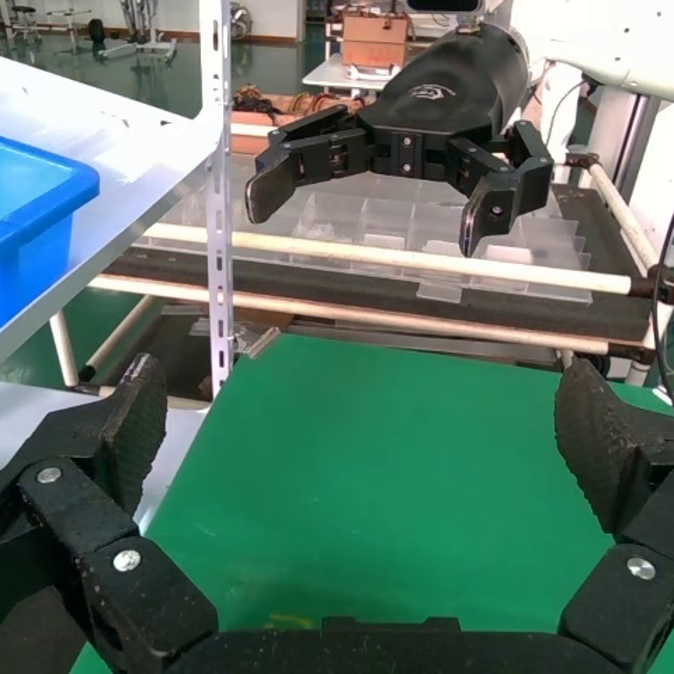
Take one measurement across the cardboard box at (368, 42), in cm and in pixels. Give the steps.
True size ≈ 31.7 cm
Edges: (343, 42), (406, 42)
Size in the image = 406 − 343 = 63 px
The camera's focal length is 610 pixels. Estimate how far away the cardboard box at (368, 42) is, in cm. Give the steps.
Depth = focal length × true size / size in the image = 610 × 31.7 / 63 = 306.9 cm
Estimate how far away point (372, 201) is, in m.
1.233
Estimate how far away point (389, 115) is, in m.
0.328
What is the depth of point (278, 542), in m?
0.570
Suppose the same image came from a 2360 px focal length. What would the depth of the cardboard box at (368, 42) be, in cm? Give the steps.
Depth = focal length × true size / size in the image = 2360 × 31.7 / 63 = 1187.5 cm
